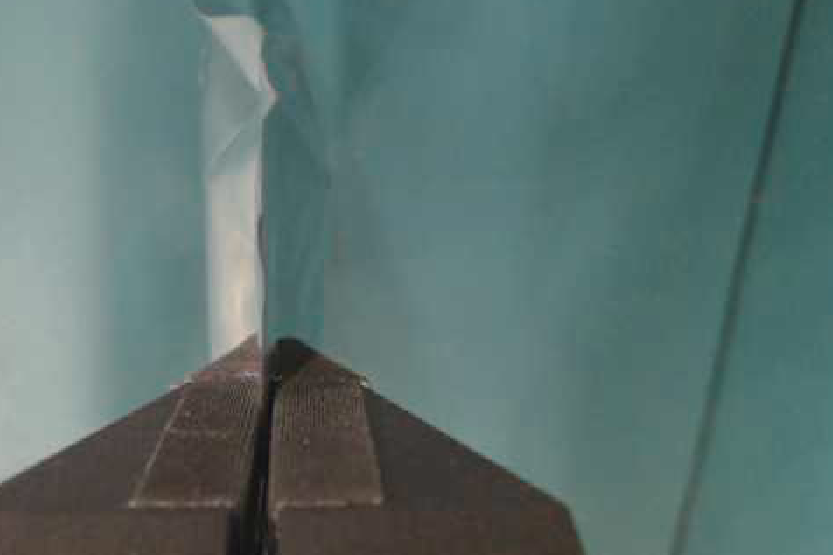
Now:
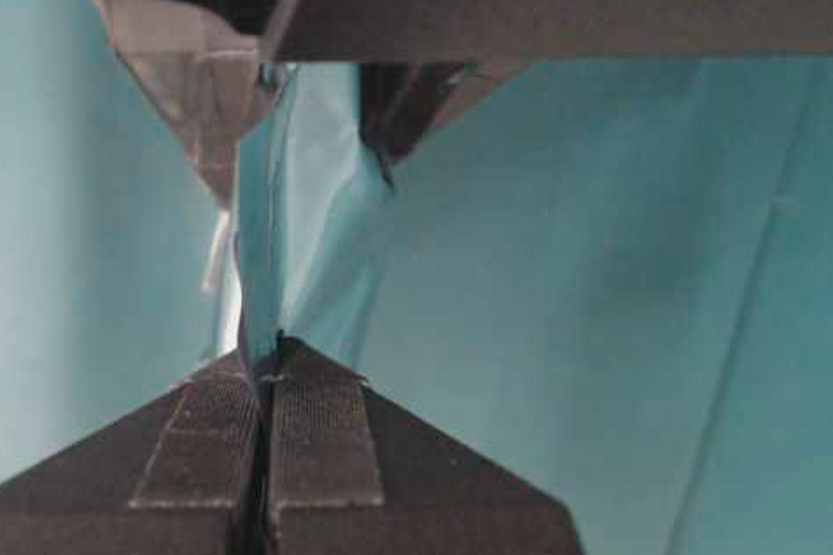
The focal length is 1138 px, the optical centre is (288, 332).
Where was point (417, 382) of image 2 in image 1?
[424, 389]
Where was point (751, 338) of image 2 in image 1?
[738, 343]
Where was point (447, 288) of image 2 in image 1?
[448, 299]
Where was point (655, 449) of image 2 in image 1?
[653, 451]
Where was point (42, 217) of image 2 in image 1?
[76, 240]
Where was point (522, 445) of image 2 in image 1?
[526, 449]
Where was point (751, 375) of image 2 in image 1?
[741, 378]
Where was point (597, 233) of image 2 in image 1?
[586, 245]
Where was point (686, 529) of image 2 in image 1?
[688, 530]
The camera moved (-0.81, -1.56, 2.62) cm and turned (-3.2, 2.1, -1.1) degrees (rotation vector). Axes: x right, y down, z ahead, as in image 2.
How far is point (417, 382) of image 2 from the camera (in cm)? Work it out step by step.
In image 1: (424, 389)
Lens distortion: small
With the camera's turn undone = (424, 389) rotated by (3.2, -2.1, 1.1) degrees = (381, 327)
Parallax in y = 327 - 382 = -55 px
Pixels from centre = 327 - 332 = -5 px
Depth = (focal length * move down - pixels from centre * move ahead) / parallax = (1138 * (-1.56) - (-5) * 2.62) / (-55) = (-1775.28 - (-13.1)) / (-55) = -1762.18 / (-55) = 32.0 cm
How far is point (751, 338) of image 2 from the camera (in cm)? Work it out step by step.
In image 1: (738, 343)
Lens distortion: small
With the camera's turn undone = (738, 343) rotated by (3.2, -2.1, 1.1) degrees = (691, 288)
Parallax in x = 691 - 751 = -60 px
Pixels from centre = 691 - 288 = 403 px
Depth = (focal length * move right - pixels from centre * move ahead) / parallax = (1138 * (-0.81) - 403 * 2.62) / (-60) = (-921.78 - 1055.86) / (-60) = -1977.64 / (-60) = 33.0 cm
